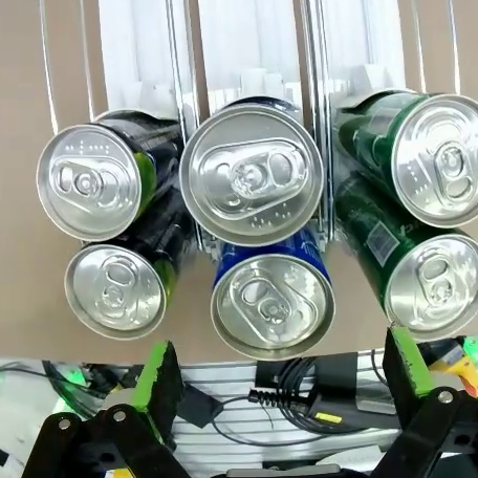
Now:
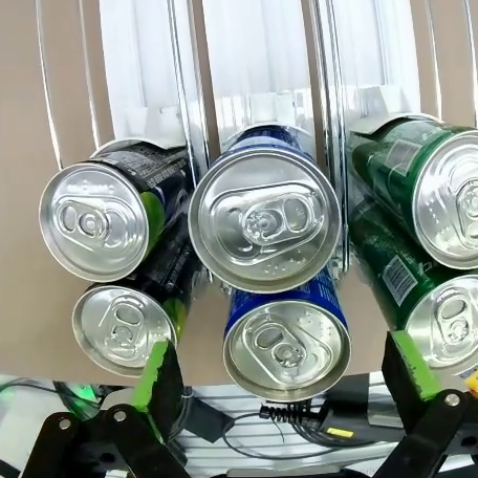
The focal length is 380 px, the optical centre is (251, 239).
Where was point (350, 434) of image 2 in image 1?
[339, 420]
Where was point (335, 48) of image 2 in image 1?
[324, 31]
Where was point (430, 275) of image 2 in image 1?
[411, 236]
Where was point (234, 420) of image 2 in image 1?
[223, 405]
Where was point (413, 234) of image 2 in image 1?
[394, 194]
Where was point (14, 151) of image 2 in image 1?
[10, 129]
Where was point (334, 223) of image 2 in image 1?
[317, 177]
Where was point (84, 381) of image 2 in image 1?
[74, 360]
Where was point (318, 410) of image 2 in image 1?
[306, 395]
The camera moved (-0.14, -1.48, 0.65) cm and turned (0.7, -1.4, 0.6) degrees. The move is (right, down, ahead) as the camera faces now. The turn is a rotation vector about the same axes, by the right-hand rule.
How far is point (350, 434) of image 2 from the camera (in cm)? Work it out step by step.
Same point in image 1: (339, 420)
Lens distortion: too large to triangulate
Depth ≈ 48.2 cm
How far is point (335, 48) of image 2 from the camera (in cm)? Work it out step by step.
Same point in image 1: (324, 31)
Lens distortion: too large to triangulate
Depth ≈ 22.3 cm
